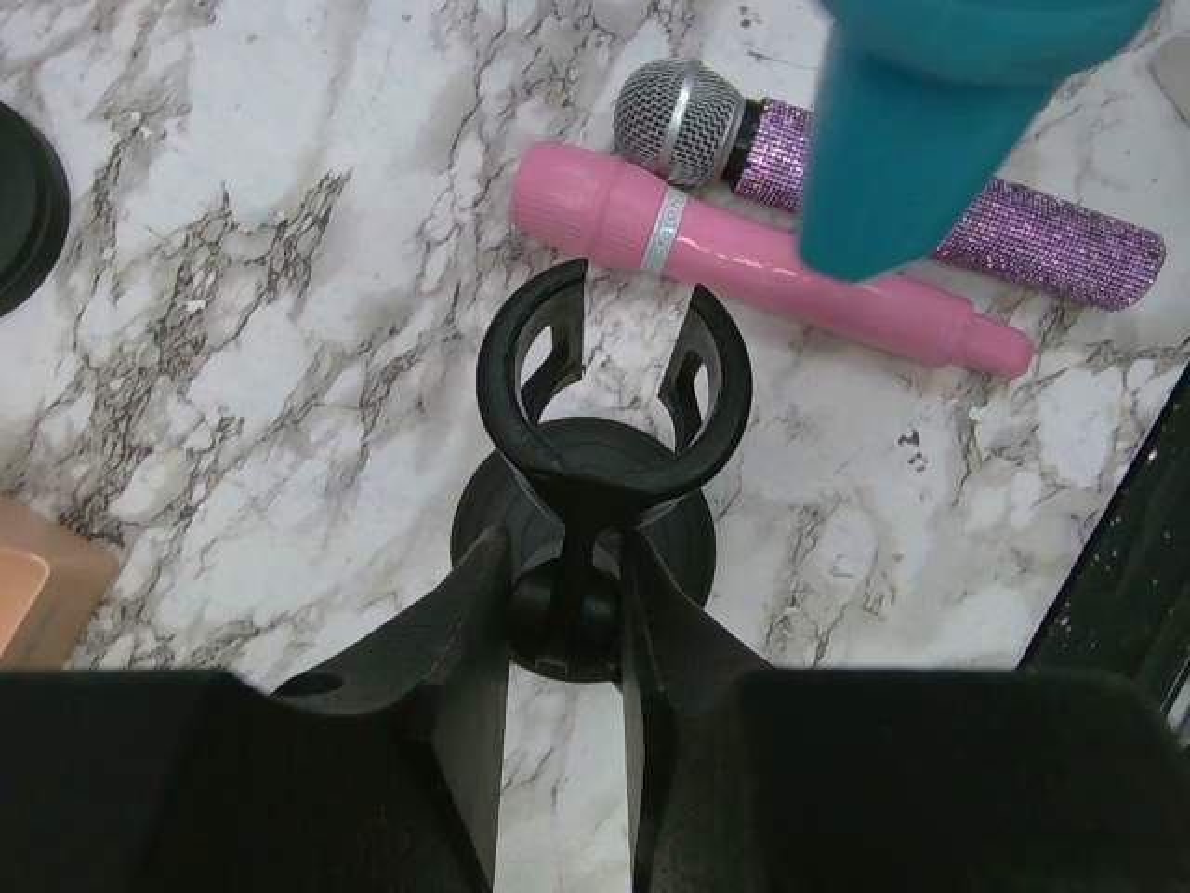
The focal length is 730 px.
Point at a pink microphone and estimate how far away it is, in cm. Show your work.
Location: (588, 203)
Opposite edges: (517, 177), (1024, 370)
Span in pixels = √((1024 - 517)² + (370 - 177)²) = 542 px
True span ≈ 23.3 cm
Depth = focal length · true span / span in pixels = 730 · 23.3 / 542 = 31.4 cm
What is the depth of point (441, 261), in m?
0.333
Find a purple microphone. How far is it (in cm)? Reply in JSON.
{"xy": [688, 125], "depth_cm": 29.4}
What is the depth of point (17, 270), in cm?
31.7
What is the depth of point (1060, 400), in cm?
33.4
